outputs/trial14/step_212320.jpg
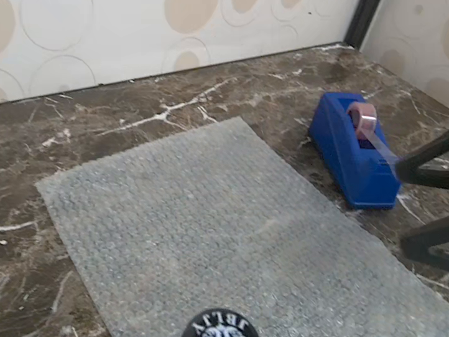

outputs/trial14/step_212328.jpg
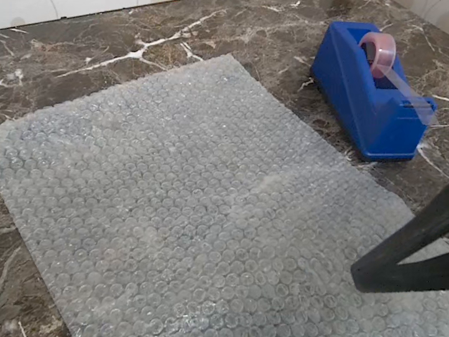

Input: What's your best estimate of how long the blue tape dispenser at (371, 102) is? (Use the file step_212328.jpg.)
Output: 162mm
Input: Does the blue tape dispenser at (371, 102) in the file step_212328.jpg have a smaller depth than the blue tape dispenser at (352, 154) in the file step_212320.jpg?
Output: yep
